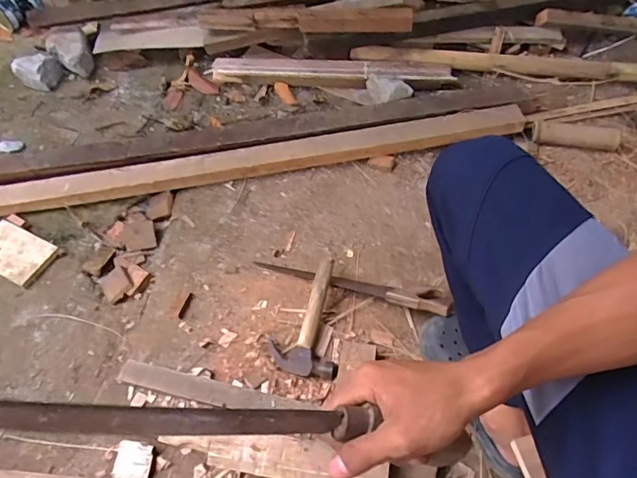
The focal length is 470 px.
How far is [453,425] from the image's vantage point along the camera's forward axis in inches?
13.02

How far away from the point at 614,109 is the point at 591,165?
24.4 centimetres

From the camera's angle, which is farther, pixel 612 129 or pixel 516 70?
pixel 516 70

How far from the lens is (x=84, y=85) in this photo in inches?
49.98

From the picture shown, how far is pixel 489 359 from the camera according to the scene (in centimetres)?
35.7

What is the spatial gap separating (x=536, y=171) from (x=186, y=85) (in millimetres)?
1027

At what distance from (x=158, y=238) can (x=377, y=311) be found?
51.4 cm

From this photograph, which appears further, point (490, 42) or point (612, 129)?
point (490, 42)

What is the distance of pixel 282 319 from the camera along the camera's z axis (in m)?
0.899

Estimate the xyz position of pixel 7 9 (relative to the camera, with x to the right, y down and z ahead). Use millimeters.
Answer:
(-878, -654, 1355)

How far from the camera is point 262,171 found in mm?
1062

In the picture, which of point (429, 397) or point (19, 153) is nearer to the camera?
point (429, 397)

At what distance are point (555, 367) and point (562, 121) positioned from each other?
964 mm

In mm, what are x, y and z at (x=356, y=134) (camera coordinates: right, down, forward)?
(92, -246, 1076)

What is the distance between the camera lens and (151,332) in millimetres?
914

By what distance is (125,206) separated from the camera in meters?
1.076

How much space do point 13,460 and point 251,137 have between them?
2.422 feet

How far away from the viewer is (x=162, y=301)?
0.939 m

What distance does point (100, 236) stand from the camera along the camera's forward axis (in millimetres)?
1055

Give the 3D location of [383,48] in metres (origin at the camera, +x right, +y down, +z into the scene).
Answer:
(0.174, -0.509, 1.207)

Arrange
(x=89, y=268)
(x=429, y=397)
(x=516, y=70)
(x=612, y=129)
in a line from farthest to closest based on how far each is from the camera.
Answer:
(x=516, y=70), (x=612, y=129), (x=89, y=268), (x=429, y=397)

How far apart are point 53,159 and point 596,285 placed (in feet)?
3.682

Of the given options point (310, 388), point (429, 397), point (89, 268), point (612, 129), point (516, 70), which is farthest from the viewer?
point (516, 70)
